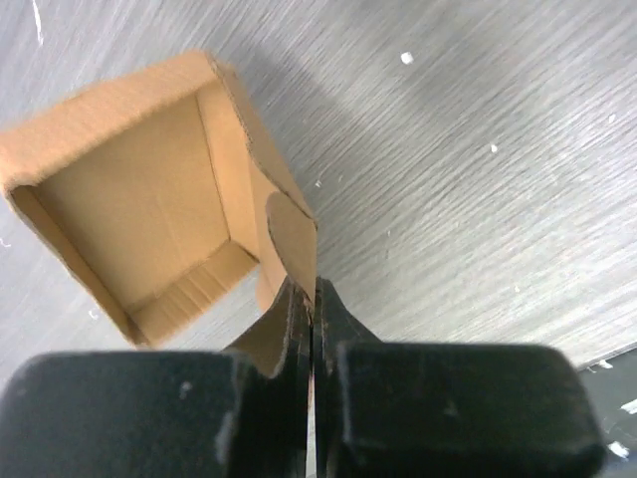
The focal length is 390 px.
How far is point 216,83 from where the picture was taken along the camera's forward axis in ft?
0.55

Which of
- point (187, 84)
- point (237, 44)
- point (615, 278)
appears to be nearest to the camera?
point (187, 84)

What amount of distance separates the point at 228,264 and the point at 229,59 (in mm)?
120

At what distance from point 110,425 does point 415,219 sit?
0.20m

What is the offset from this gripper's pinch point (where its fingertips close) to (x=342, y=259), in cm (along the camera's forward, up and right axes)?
(8.9, 0.7, 1.8)

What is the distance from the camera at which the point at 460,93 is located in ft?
0.62

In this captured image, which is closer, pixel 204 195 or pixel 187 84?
pixel 187 84

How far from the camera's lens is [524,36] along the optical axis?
17.4 cm

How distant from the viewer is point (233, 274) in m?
0.24

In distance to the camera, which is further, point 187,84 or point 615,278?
point 615,278

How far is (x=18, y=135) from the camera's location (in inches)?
4.76

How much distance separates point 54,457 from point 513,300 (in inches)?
8.81

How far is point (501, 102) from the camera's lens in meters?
0.18

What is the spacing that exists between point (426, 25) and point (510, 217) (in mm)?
103

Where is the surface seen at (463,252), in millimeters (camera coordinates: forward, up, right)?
(214, -6, 79)

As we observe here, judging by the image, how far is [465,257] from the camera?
214 mm

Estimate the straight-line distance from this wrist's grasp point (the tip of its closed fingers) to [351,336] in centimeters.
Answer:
6.1

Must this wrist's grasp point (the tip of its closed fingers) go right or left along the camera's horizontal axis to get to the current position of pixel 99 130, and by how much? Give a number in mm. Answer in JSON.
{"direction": "left", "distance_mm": 69}

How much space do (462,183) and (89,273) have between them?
19.0cm

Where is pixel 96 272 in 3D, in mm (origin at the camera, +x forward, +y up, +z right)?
(189, -15, -109)

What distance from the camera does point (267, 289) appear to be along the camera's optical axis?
250mm

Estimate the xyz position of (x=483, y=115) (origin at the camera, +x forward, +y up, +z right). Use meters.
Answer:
(0.189, 0.061, 0.080)

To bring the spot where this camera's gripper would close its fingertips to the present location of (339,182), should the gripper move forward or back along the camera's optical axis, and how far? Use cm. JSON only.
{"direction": "forward", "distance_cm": 7.4}

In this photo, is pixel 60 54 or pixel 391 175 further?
pixel 60 54

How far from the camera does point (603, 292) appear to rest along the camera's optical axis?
0.646 feet

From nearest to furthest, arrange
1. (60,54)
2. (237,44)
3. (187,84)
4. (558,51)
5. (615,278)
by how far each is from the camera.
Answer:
1. (187,84)
2. (558,51)
3. (615,278)
4. (237,44)
5. (60,54)

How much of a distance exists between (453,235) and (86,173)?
0.18 meters
